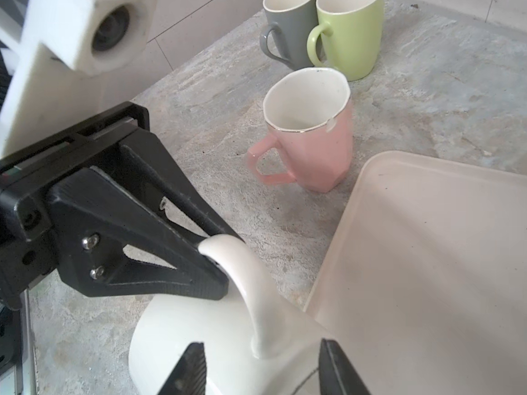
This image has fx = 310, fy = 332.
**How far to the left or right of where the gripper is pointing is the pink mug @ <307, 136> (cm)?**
right 3.9

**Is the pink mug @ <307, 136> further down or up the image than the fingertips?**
up

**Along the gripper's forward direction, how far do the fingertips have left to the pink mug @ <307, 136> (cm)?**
21.0

